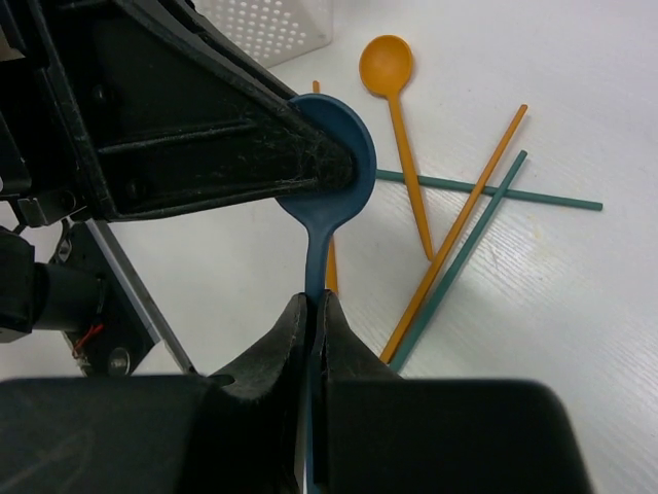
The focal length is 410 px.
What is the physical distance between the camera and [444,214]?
0.268m

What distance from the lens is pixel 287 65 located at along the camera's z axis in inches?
14.33

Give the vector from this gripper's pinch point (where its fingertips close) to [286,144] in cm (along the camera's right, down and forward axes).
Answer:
(-0.9, -5.3, -2.0)

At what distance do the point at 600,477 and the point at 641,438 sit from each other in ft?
0.090

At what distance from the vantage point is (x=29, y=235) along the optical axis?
51.5 cm

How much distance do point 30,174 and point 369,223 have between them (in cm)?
21.1

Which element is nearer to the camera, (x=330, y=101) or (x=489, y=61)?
(x=330, y=101)

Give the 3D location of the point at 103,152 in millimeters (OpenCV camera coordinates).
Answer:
(-70, -30, 123)

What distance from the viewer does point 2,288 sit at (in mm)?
306

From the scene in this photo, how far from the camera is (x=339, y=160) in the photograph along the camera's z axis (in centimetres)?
13.1

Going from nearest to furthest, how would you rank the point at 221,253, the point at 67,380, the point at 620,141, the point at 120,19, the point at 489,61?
1. the point at 67,380
2. the point at 120,19
3. the point at 620,141
4. the point at 489,61
5. the point at 221,253

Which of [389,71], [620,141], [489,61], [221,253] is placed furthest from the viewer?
[221,253]

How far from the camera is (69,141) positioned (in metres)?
0.121

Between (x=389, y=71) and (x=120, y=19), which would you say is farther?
(x=389, y=71)

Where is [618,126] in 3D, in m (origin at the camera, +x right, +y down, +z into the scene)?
(0.165, -0.071, 0.231)

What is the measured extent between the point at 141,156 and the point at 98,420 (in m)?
0.115

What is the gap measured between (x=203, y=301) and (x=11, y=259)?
149 millimetres

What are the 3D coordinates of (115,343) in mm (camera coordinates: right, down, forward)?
(-208, 90, 389)

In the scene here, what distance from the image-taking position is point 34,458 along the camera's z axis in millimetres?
30

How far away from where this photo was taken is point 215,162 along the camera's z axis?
0.432ft

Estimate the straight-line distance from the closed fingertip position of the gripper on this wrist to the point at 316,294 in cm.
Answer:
1.1

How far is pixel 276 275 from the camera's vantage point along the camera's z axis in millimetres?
323

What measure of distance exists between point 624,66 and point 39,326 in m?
0.478

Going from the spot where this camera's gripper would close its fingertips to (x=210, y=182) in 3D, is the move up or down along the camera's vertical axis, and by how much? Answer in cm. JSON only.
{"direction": "up", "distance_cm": 4.2}

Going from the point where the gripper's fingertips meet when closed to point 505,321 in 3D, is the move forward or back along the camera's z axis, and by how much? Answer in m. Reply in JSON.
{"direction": "forward", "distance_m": 0.089}

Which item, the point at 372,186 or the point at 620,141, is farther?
the point at 620,141

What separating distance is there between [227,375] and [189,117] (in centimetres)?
8.5
